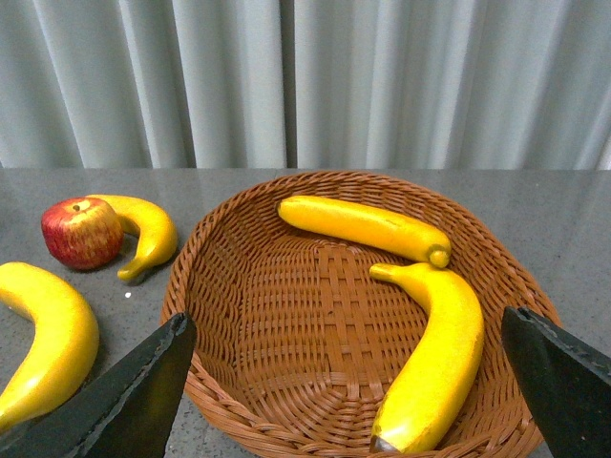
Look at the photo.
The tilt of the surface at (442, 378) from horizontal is 8 degrees.
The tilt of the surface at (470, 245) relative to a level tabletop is 69 degrees.
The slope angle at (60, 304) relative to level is 5 degrees.
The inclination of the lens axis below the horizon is 29 degrees.
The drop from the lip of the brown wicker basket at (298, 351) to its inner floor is 0.057 meters.
